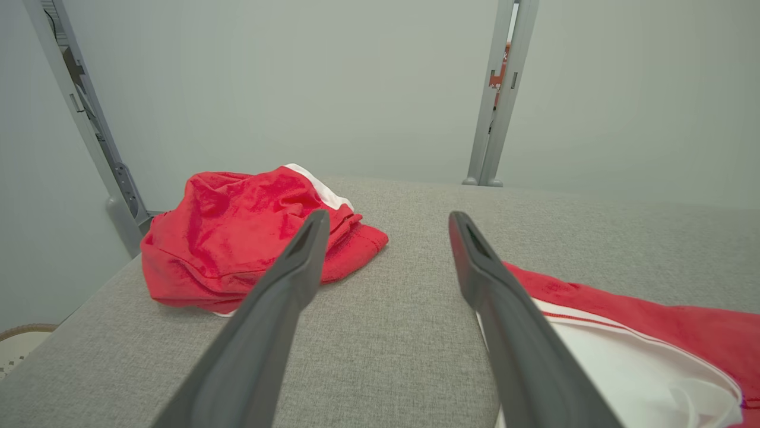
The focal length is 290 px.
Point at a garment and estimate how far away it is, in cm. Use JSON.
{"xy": [215, 241], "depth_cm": 23.1}
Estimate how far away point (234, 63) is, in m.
0.650
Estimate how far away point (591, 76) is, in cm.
61.4
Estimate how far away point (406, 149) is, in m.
0.731
